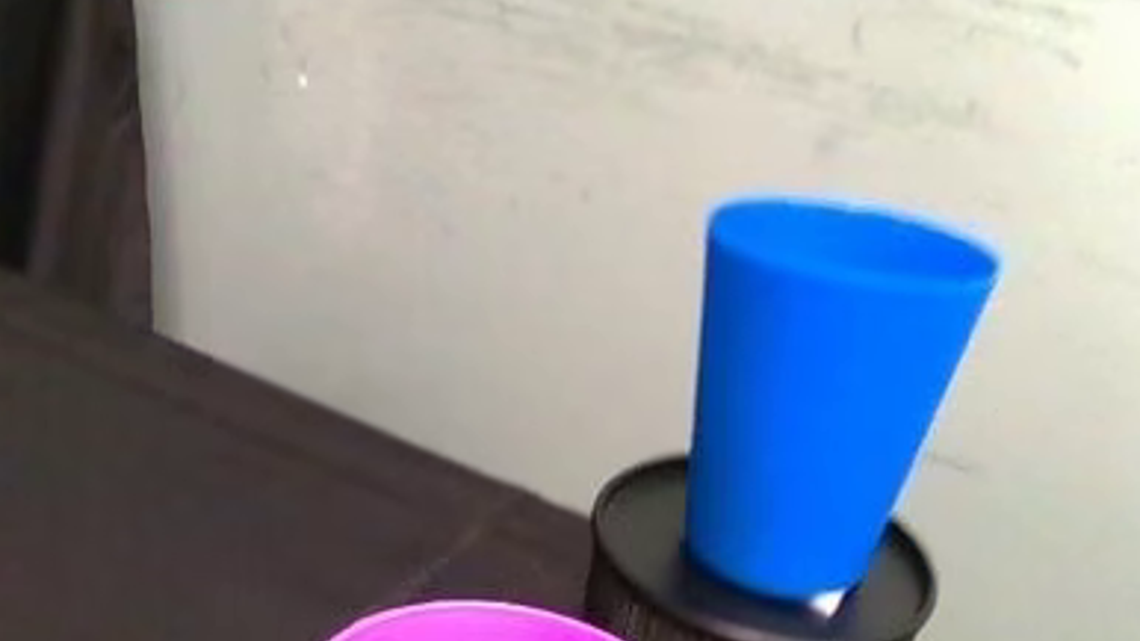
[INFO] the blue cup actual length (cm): 9
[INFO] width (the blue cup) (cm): 5
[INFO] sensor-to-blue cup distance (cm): 24
